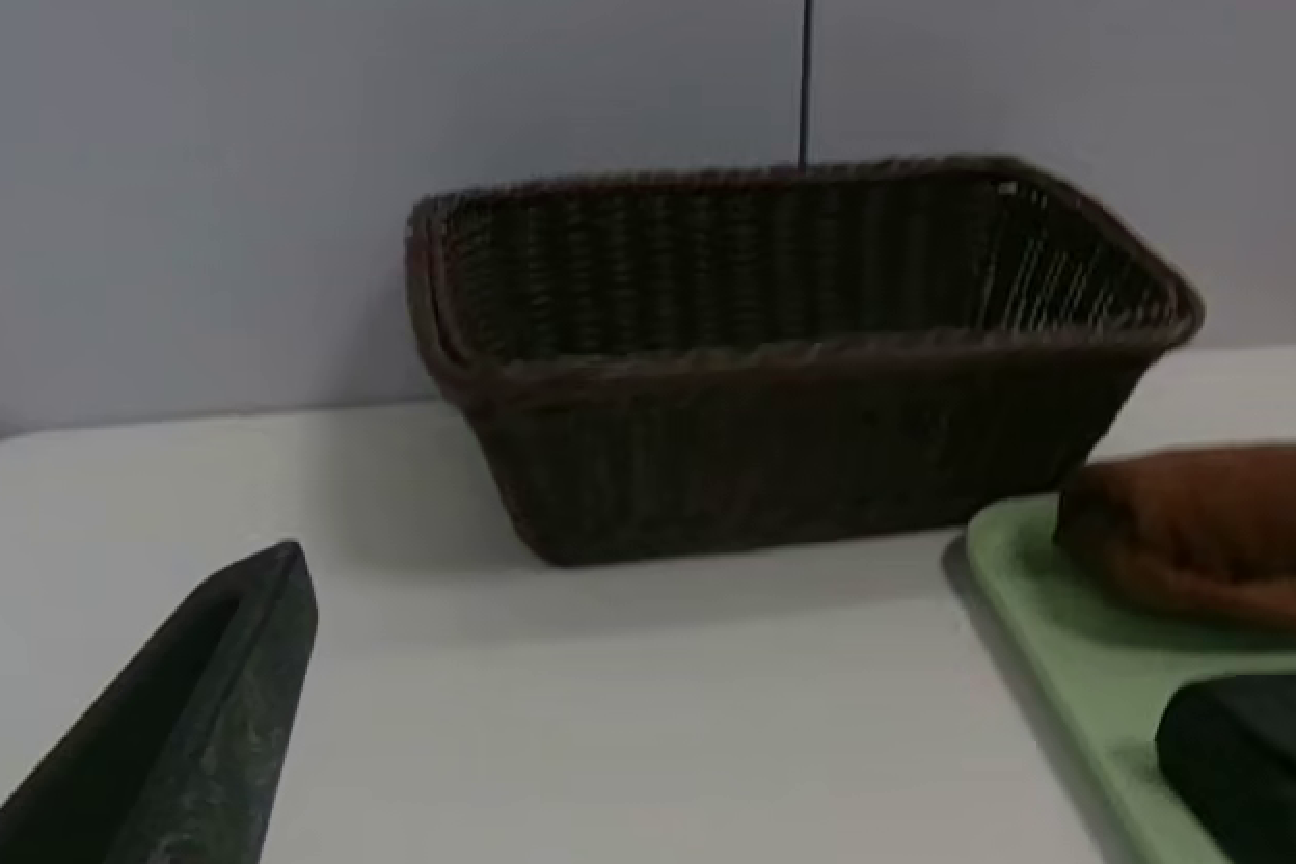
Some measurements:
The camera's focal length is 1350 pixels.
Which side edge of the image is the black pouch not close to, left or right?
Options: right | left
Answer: left
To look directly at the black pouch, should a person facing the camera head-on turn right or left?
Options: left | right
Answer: left
